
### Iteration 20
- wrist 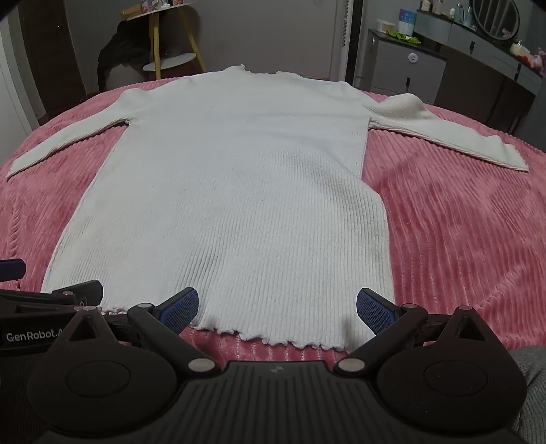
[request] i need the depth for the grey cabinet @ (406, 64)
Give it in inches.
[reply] 38.7
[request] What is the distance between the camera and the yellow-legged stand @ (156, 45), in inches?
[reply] 44.1
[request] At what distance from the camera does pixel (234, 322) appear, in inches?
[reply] 7.5
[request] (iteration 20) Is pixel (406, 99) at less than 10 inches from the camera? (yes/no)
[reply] No.
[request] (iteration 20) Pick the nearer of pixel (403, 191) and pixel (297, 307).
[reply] pixel (297, 307)

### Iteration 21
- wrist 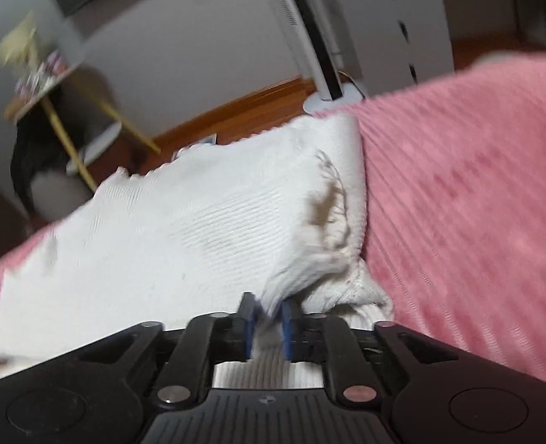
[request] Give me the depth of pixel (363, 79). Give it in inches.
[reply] 41.7
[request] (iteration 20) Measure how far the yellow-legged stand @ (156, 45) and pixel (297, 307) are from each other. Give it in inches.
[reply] 66.8
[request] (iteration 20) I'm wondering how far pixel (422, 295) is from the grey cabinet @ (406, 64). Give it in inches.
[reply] 51.9

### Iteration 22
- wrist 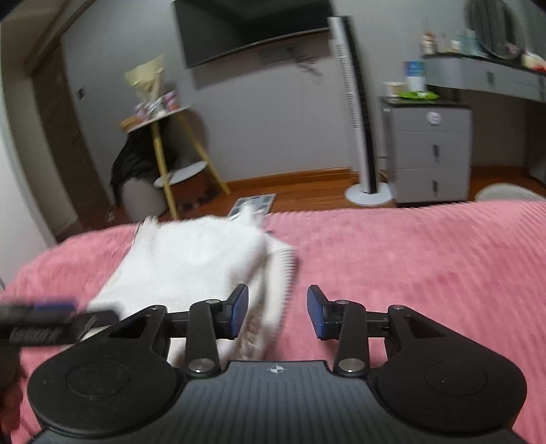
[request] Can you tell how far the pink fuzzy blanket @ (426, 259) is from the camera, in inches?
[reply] 8.7
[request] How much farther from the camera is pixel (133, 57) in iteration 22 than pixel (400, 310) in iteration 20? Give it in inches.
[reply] 50.5
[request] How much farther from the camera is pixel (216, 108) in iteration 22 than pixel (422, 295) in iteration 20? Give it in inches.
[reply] 52.8
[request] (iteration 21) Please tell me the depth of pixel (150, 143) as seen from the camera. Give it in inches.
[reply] 64.5
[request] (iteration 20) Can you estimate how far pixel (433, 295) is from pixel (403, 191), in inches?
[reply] 5.1
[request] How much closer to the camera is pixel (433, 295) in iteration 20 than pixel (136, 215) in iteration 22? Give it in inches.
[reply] 59.0
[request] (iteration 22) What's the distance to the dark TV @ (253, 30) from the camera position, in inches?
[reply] 43.5
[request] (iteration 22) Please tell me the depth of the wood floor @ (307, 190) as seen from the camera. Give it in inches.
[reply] 61.8
